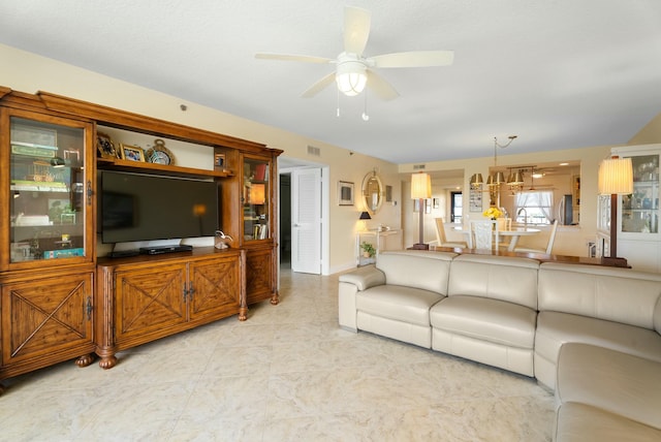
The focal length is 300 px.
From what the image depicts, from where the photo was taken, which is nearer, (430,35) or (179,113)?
(430,35)

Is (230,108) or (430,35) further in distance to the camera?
(230,108)

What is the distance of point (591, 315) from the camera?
2316mm

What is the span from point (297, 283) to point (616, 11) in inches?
187

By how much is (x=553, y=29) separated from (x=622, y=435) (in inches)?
94.9

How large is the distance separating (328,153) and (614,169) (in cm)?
404

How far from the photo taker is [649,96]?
336 cm

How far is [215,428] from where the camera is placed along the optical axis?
1.77m

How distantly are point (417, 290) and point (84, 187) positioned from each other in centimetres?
307

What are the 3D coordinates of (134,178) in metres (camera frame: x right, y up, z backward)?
(-1.88, 0.41, -2.92)

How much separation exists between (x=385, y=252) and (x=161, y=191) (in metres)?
2.53

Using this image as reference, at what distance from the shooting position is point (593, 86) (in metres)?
3.08

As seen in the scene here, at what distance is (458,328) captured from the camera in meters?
2.47

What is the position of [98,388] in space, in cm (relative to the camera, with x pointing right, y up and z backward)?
(-164, -119, -215)

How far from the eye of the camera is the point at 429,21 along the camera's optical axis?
204 centimetres

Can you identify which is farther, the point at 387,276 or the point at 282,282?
the point at 282,282

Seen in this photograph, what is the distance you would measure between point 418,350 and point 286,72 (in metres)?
2.81

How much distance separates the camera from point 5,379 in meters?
2.19

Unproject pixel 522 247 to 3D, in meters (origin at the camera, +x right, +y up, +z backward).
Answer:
(3.63, -0.50, -5.76)

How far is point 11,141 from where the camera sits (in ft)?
7.04

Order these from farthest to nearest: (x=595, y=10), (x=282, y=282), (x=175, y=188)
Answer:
(x=282, y=282)
(x=175, y=188)
(x=595, y=10)

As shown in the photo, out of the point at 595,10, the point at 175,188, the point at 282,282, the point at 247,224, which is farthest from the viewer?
the point at 282,282

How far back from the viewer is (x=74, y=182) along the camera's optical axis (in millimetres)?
2461
